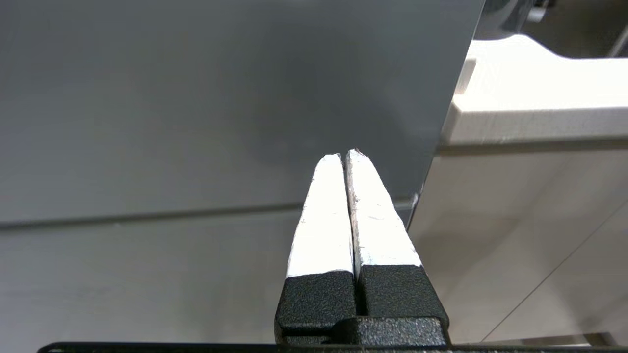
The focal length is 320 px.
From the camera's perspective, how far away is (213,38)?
6.59 inches

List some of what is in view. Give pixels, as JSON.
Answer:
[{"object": "counter", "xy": [529, 105]}]

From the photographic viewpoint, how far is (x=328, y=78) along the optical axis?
0.192m

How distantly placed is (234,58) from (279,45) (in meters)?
0.026

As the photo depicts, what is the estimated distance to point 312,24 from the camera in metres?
0.170

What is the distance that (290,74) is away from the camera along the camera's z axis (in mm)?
187

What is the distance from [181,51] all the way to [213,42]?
0.018 metres

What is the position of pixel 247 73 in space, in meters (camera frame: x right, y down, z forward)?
(-0.039, -0.062, 0.182)

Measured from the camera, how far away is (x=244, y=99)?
0.193 m

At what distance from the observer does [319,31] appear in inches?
6.81

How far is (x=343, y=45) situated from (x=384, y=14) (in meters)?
0.027

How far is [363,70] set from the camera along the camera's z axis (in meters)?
0.192

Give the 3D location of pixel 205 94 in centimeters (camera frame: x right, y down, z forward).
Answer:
(-6.4, -5.1, 18.7)

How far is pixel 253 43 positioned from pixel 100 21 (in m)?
0.074

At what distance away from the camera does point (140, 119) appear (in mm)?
191
